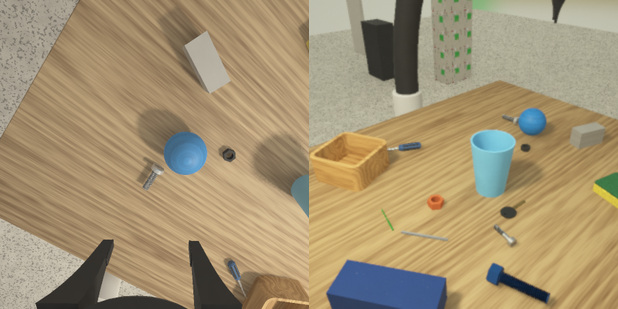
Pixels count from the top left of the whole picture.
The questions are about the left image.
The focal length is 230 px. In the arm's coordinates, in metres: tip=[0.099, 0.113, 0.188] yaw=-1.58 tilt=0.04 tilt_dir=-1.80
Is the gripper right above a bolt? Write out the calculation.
Bolt: at (153, 175)
Where the gripper would land: (157, 132)
Gap right in the image: about -0.005 m
Gap up in the image: about -0.070 m
Image right, in the arm's axes = (cos(yaw), sin(yaw)) = (cos(-1.58), sin(-1.58)) = (-0.009, -1.000)
Image up, in the arm's axes = (-sin(yaw), cos(yaw)) = (1.000, -0.009)
Move = gap right * image right + gap up * image up = -0.005 * (-0.009, -1.000) + (-0.070) * (1.000, -0.009) = (-0.070, 0.006) m
Goal = tip + move = (0.099, 0.113) + (-0.070, 0.006) = (0.029, 0.119) m
Length of the move = sqrt((-0.070)^2 + 0.006^2) = 0.070 m
Lined up (within 0.02 m)? 0.070 >= 0.02, so no
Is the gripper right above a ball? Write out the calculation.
Ball: at (185, 153)
Where the gripper would land: (157, 132)
Gap right in the image: about 0.041 m
Gap up in the image: about -0.012 m
Image right, in the arm's axes = (cos(yaw), sin(yaw)) = (cos(-1.58), sin(-1.58)) = (-0.009, -1.000)
Image up, in the arm's axes = (-sin(yaw), cos(yaw)) = (1.000, -0.009)
Move = gap right * image right + gap up * image up = 0.041 * (-0.009, -1.000) + (-0.012) * (1.000, -0.009) = (-0.012, -0.041) m
Goal = tip + move = (0.099, 0.113) + (-0.012, -0.041) = (0.087, 0.072) m
Length of the move = sqrt((-0.012)^2 + (-0.041)^2) = 0.043 m
Lined up (within 0.02 m)? 0.043 >= 0.02, so no
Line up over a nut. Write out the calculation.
Nut: at (230, 157)
Where the gripper would land: (157, 132)
Gap right in the image: about 0.126 m
Gap up in the image: about -0.041 m
Image right, in the arm's axes = (cos(yaw), sin(yaw)) = (cos(-1.58), sin(-1.58)) = (-0.009, -1.000)
Image up, in the arm's axes = (-sin(yaw), cos(yaw)) = (1.000, -0.009)
Move = gap right * image right + gap up * image up = 0.126 * (-0.009, -1.000) + (-0.041) * (1.000, -0.009) = (-0.042, -0.126) m
Goal = tip + move = (0.099, 0.113) + (-0.042, -0.126) = (0.057, -0.013) m
Length of the move = sqrt((-0.042)^2 + (-0.126)^2) = 0.133 m
Lined up already (within 0.02 m)? 0.133 >= 0.02, so no
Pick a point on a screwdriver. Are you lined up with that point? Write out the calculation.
Screwdriver: at (236, 274)
Where the gripper would land: (157, 132)
Gap right in the image: about 0.167 m
Gap up in the image: about -0.300 m
Image right, in the arm's axes = (cos(yaw), sin(yaw)) = (cos(-1.58), sin(-1.58)) = (-0.009, -1.000)
Image up, in the arm's axes = (-sin(yaw), cos(yaw)) = (1.000, -0.009)
Move = gap right * image right + gap up * image up = 0.167 * (-0.009, -1.000) + (-0.300) * (1.000, -0.009) = (-0.302, -0.164) m
Goal = tip + move = (0.099, 0.113) + (-0.302, -0.164) = (-0.203, -0.051) m
Length of the move = sqrt((-0.302)^2 + (-0.164)^2) = 0.344 m
Lined up (within 0.02 m)? 0.344 >= 0.02, so no
